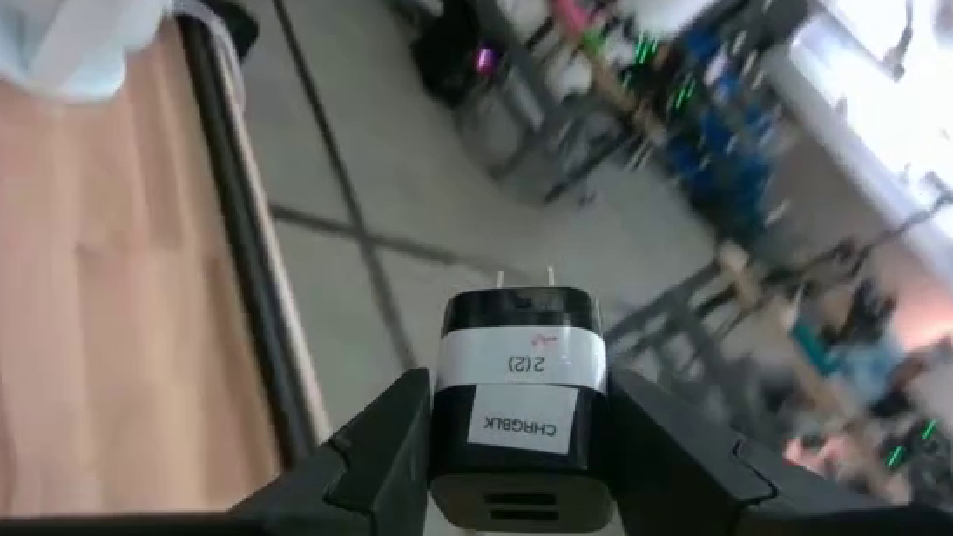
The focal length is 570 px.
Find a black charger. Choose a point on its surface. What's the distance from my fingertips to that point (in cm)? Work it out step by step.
Where the fingertips would meet: at (529, 399), depth: about 10.9 cm
Black charger: at (520, 402), depth: about 9.3 cm
Ahead = object depth - fingertip depth = 9.3 - 10.9 = -1.6 cm
Right of the fingertips: about -0.3 cm
Down from the fingertips: about -0.2 cm
Distance = sqrt(ahead^2 + right^2 + down^2) = sqrt((-1.6)^2 + (-0.3)^2 + (-0.2)^2) = 1.6 cm
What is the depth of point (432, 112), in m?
3.24
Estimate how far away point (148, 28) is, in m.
0.37
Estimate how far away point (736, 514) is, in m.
0.06
